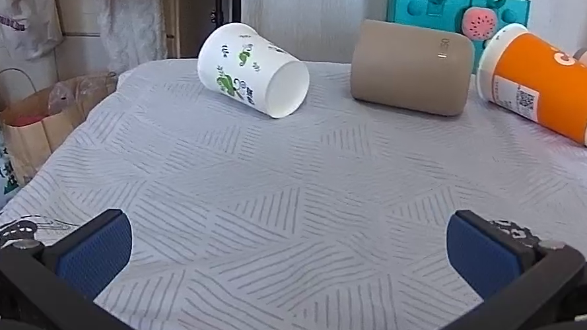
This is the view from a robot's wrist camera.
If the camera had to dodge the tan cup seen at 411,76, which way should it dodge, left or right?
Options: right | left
left

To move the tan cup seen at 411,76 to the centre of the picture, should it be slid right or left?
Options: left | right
left

